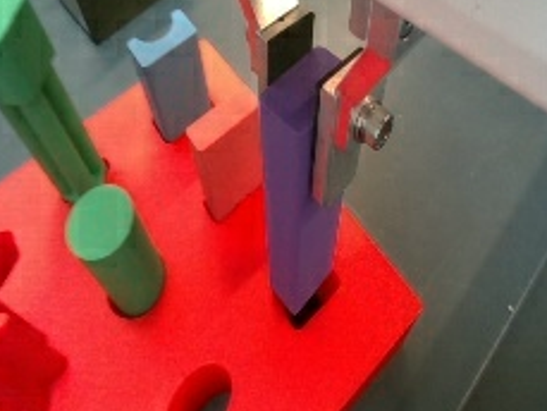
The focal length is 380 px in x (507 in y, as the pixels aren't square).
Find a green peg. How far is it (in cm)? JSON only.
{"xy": [106, 230], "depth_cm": 17.8}
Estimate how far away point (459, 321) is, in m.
0.258
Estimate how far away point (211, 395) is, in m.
0.230
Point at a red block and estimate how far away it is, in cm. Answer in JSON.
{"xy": [225, 146], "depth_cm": 20.3}
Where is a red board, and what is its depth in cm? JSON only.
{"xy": [218, 319], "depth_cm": 21.3}
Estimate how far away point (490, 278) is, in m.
0.269
